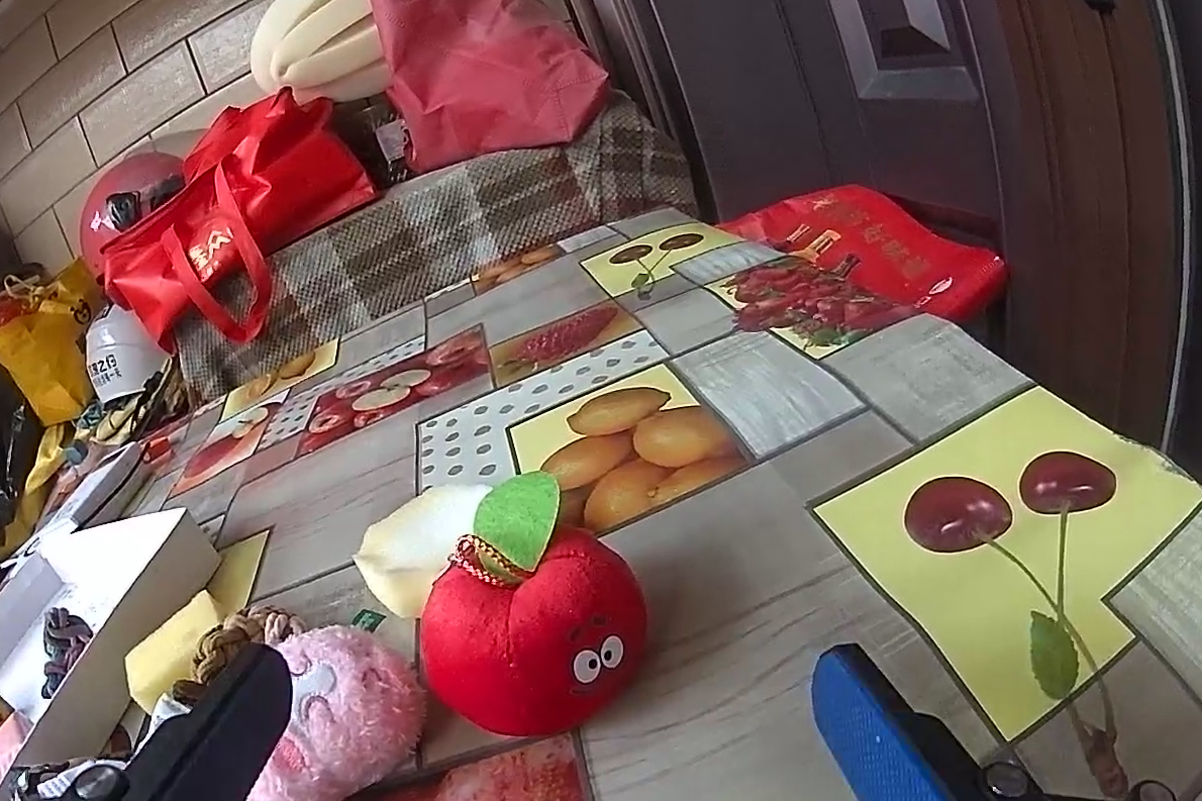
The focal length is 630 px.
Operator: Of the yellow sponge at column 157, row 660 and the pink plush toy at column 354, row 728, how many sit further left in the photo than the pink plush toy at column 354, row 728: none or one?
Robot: One
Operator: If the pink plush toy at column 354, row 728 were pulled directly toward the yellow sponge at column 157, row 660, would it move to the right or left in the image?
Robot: Left
